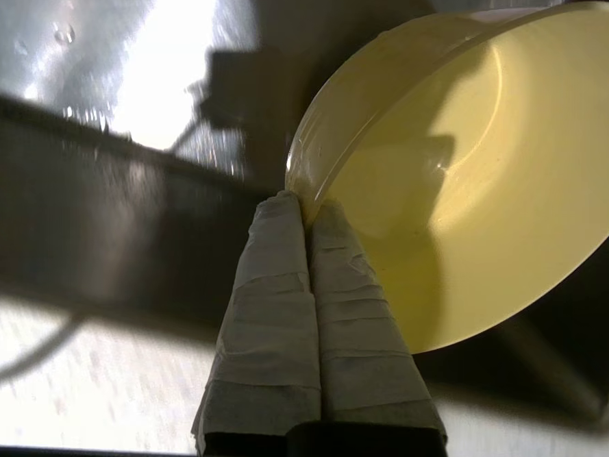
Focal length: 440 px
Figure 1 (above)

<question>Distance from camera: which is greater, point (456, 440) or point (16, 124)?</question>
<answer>point (16, 124)</answer>
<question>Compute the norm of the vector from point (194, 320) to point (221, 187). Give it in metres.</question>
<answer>0.14m</answer>
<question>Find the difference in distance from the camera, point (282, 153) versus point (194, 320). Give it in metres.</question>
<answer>0.15m</answer>
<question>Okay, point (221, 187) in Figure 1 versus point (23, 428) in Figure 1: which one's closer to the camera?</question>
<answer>point (23, 428) in Figure 1</answer>
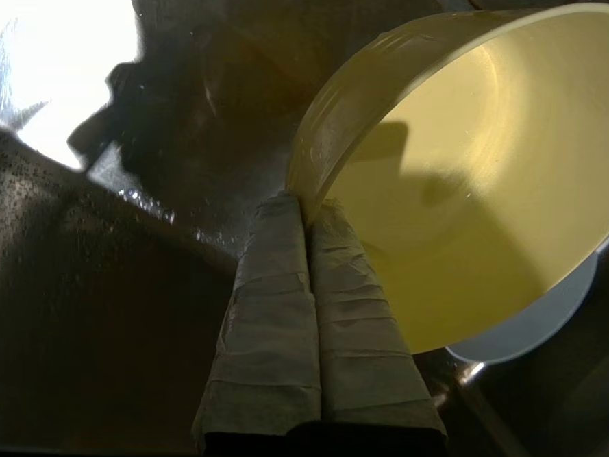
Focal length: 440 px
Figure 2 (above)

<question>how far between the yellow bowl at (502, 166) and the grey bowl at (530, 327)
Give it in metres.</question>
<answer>0.17m</answer>
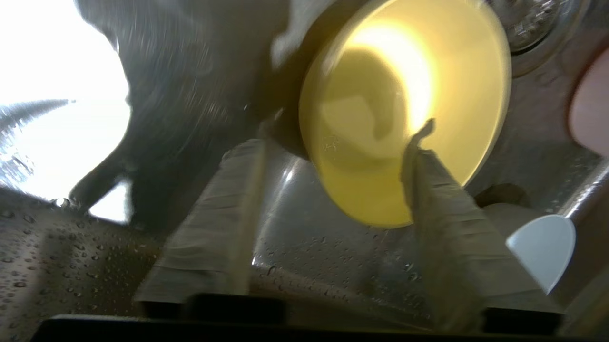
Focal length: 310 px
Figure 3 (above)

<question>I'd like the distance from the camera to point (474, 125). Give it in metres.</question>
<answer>0.18m</answer>
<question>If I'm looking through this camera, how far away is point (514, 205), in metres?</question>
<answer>0.26m</answer>
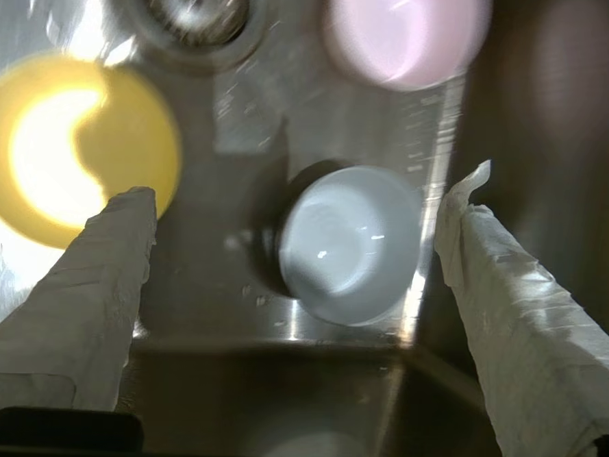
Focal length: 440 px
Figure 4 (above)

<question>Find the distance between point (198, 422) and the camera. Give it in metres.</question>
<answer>0.26m</answer>
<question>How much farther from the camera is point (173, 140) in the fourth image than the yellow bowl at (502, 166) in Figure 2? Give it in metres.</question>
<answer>0.07m</answer>
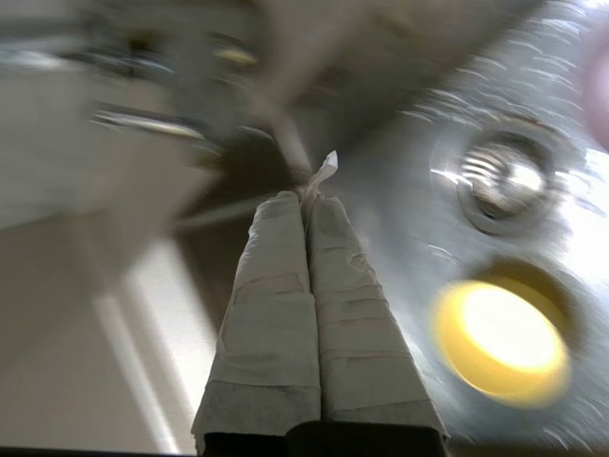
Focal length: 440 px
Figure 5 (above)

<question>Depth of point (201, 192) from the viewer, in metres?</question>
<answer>0.38m</answer>
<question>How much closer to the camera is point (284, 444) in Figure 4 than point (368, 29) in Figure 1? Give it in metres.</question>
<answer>0.07m</answer>
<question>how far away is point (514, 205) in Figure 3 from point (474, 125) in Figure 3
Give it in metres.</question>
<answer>0.13m</answer>
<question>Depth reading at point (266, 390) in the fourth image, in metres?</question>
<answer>0.31m</answer>
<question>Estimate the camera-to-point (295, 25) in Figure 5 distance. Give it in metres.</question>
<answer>0.27m</answer>
